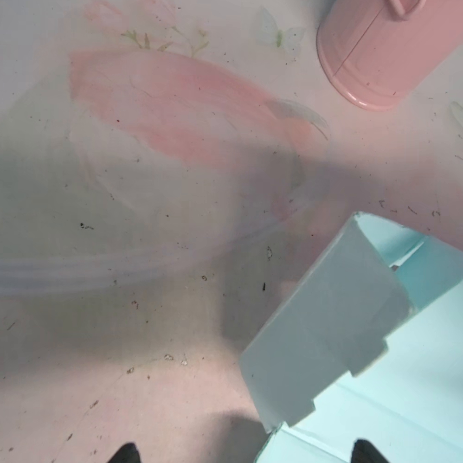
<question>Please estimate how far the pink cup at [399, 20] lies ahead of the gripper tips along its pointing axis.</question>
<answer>0.187 m</answer>
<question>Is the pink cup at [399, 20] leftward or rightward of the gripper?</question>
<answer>right</answer>
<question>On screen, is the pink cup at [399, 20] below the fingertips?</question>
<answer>no</answer>
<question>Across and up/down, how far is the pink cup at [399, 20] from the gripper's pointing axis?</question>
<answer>0.104 m to the right, then 0.135 m up</answer>
